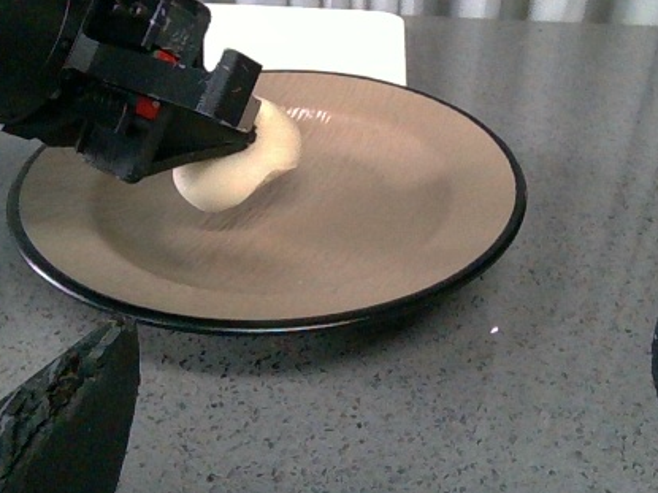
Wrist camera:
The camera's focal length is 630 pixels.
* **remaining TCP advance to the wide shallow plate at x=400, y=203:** 19.5 cm
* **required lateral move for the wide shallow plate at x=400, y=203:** Right
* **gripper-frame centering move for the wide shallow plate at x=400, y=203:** 2.5 cm right, 9.2 cm down
